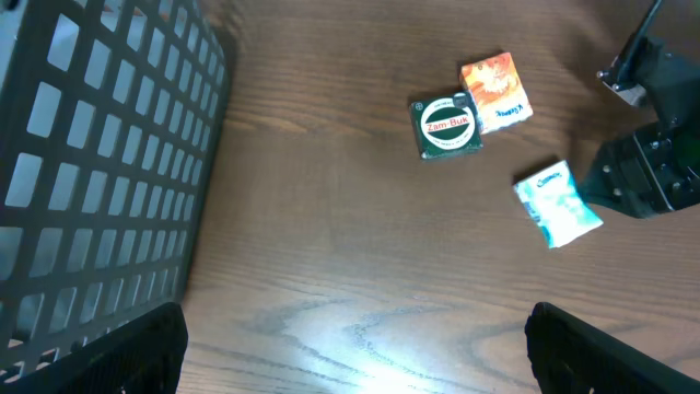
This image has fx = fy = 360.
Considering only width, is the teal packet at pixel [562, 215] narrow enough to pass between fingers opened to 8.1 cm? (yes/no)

Yes.

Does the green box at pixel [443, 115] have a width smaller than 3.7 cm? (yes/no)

No.

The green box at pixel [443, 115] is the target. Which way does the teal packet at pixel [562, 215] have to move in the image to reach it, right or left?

Left.

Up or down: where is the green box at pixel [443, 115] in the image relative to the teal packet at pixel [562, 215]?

Up.

